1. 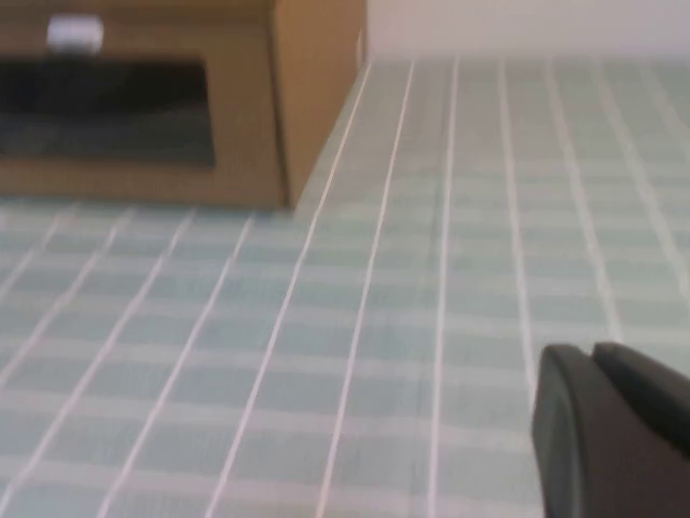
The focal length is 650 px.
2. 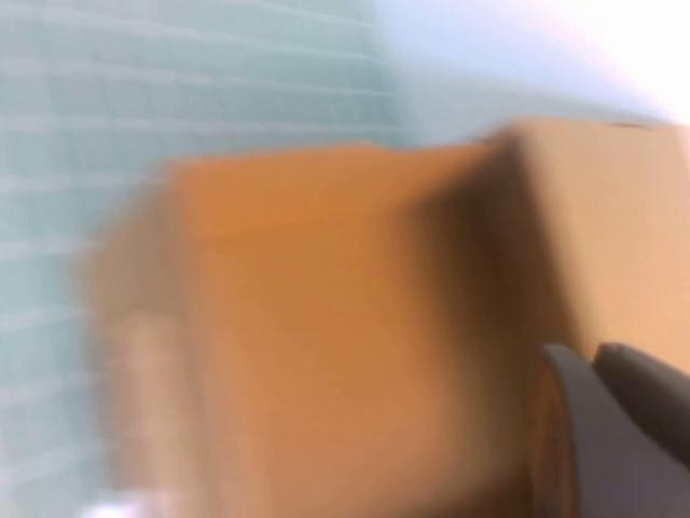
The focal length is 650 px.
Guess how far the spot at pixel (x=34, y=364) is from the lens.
434mm

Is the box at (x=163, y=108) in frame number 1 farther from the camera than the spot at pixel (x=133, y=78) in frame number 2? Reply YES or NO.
NO

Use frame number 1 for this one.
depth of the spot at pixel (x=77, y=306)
422mm

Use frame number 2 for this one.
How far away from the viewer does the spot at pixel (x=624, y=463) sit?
70mm

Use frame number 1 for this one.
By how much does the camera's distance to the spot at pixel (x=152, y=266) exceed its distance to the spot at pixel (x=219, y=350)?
75mm

